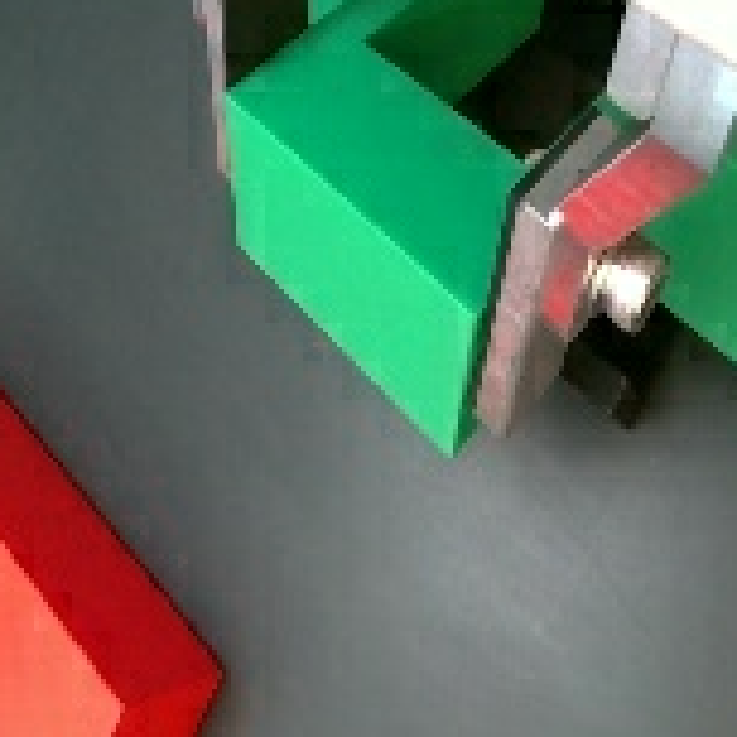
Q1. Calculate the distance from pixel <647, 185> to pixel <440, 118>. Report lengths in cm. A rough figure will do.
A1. 6 cm

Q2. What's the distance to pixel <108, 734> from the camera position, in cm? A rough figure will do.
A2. 20 cm

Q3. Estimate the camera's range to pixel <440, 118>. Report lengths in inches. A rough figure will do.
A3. 6 in

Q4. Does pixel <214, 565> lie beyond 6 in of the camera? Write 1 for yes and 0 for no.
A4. 1

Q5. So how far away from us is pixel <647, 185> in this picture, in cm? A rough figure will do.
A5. 11 cm

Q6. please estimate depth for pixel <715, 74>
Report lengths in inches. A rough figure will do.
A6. 4 in

